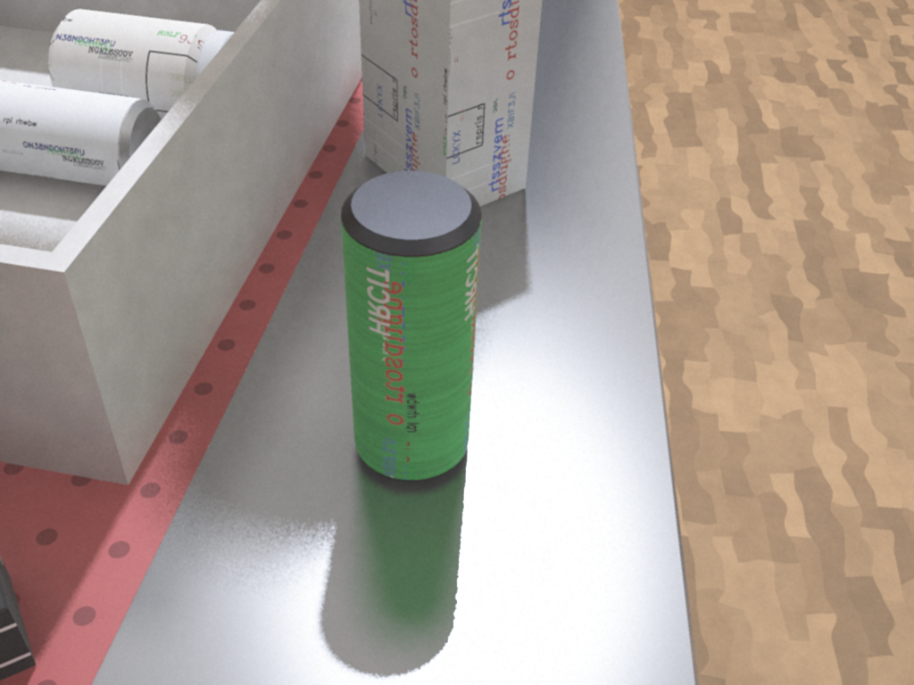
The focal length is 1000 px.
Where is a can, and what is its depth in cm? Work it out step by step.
Position in the image: (411, 320)
Endpoints: (347, 325), (475, 325)
Span in the image = 475 - 347 = 128 px
Physical span ≈ 5.1 cm
Depth = focal length * physical span / span in the image = 1000 * 5.1 / 128 = 39.8 cm
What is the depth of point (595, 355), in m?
0.514
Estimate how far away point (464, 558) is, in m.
0.419
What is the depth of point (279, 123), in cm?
56.5
